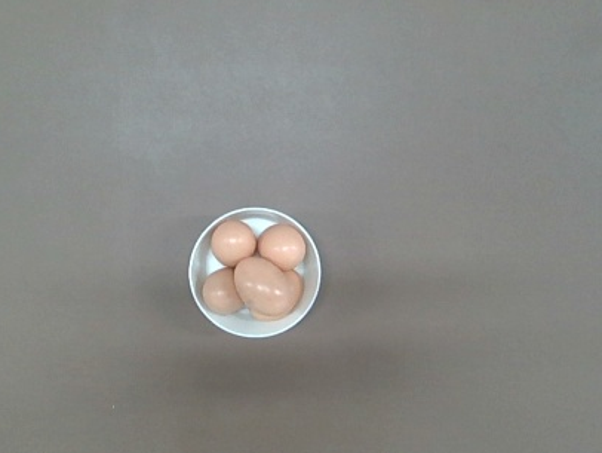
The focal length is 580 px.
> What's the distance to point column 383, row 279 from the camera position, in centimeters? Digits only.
57.1
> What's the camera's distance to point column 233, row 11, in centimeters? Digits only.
53.8
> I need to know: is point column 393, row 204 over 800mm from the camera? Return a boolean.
false
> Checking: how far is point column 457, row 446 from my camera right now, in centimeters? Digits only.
59.3
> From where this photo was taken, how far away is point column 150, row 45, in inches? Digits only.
21.0
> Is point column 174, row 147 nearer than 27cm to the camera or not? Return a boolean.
false
